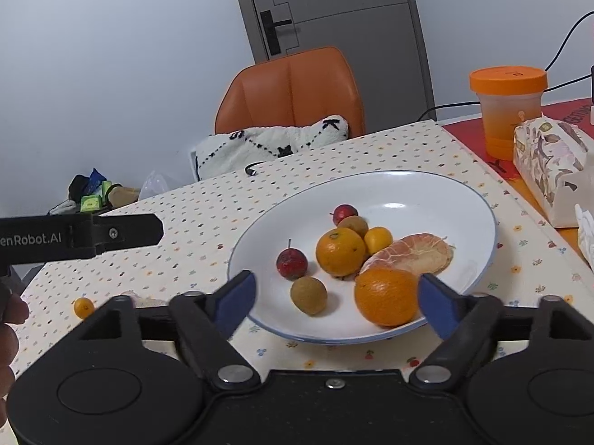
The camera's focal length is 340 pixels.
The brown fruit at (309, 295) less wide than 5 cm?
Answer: yes
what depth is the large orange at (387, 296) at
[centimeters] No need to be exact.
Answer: I'd estimate 19 cm.
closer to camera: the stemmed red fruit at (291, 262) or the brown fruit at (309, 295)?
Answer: Looks like the brown fruit.
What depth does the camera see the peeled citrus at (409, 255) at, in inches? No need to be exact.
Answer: The peeled citrus at (409, 255) sits about 9 in away.
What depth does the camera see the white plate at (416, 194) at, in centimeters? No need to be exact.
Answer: It's roughly 31 cm from the lens.
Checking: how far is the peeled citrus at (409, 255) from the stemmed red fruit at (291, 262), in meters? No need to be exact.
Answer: That's roughly 0.09 m.
